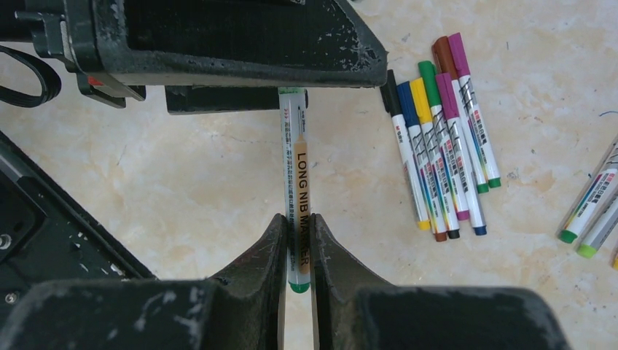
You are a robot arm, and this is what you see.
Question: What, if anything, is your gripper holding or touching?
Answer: The gripper is holding a white marker with a green end.

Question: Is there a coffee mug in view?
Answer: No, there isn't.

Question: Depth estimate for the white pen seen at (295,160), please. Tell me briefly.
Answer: Roughly 14 centimetres from the viewpoint.

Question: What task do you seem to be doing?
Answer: Apparently picking up and sorting or arranging markers.

